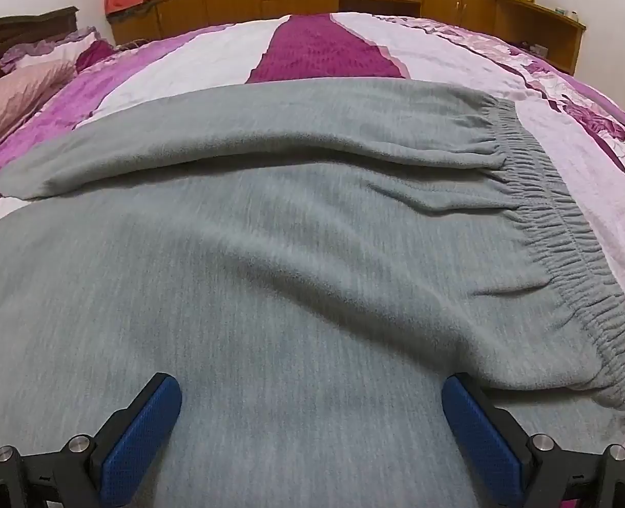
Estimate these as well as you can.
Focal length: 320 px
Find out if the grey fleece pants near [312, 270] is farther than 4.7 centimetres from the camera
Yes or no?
Yes.
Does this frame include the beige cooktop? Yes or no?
No.
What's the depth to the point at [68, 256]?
13.5 centimetres.
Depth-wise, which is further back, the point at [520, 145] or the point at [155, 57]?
The point at [155, 57].
